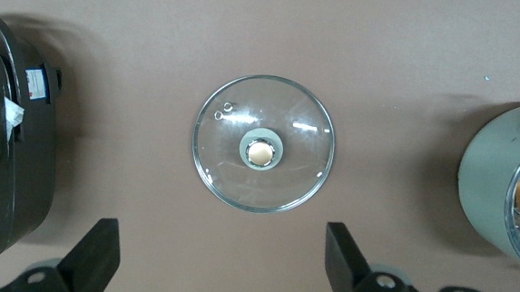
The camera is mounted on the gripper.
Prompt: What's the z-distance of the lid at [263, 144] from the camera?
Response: The lid at [263, 144] sits about 56.5 centimeters away.

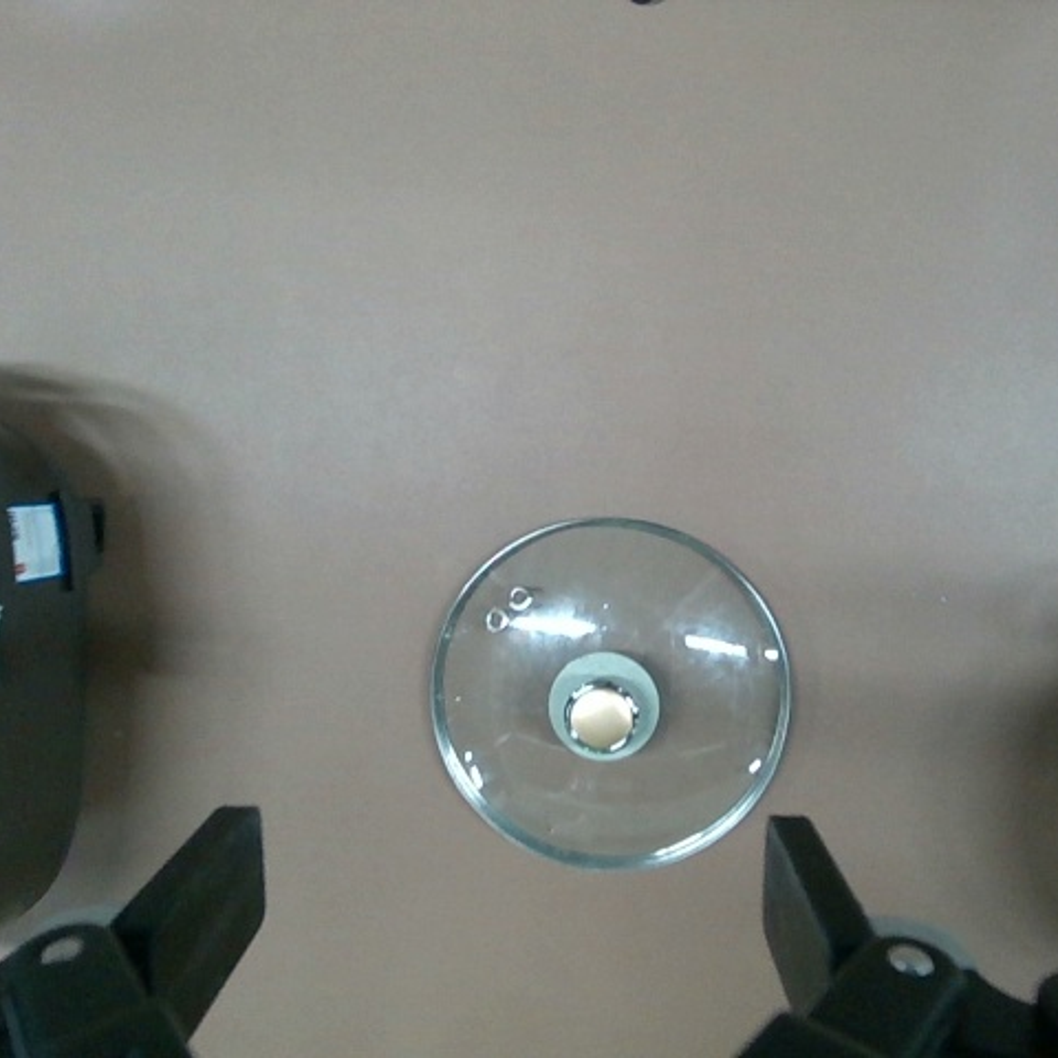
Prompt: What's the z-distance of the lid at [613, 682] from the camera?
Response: The lid at [613, 682] sits about 54.6 centimeters away.

